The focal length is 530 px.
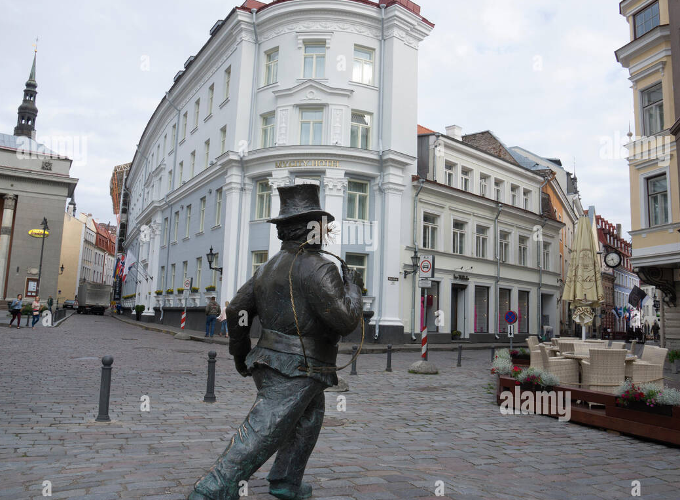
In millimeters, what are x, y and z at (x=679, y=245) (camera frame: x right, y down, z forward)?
(11513, -143, 17881)

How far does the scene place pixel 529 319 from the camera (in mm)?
33558

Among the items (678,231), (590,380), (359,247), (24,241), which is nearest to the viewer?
(590,380)

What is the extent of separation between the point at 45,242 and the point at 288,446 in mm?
57168

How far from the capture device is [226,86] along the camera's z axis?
28.8m

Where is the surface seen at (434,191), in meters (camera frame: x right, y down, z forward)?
(4.83, -2.99, 27.13)

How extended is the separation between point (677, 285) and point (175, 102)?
32346mm

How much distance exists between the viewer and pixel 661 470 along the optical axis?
5.26 metres

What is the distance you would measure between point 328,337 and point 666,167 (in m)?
19.5

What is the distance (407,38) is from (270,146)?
8.58m

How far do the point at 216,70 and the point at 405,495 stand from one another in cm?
2971

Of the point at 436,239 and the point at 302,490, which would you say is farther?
the point at 436,239

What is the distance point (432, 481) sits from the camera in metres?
4.39

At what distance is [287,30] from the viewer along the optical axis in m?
25.4

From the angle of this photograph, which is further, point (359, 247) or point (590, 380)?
point (359, 247)

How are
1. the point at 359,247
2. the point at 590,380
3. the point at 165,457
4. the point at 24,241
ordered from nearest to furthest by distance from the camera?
the point at 165,457 → the point at 590,380 → the point at 359,247 → the point at 24,241

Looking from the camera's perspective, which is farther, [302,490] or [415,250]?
[415,250]

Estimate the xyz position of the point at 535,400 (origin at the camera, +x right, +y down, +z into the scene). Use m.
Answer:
(3.22, 2.47, 8.61)

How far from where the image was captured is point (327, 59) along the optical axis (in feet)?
81.8

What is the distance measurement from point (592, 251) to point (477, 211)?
15.2 meters

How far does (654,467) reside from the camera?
5391mm

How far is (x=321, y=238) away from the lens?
11.9 ft

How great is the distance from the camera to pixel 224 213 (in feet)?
87.1
